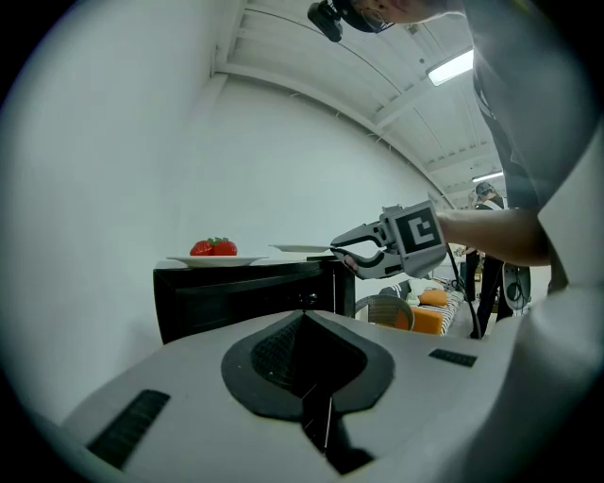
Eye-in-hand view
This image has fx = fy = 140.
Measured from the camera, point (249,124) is 91.0 centimetres away.
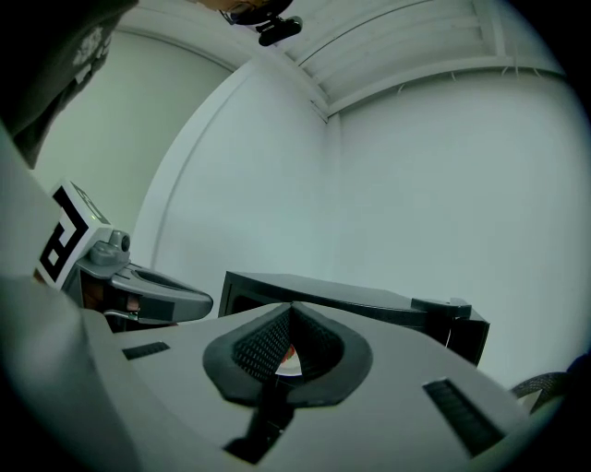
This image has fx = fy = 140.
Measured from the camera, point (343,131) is 117.2 centimetres away.
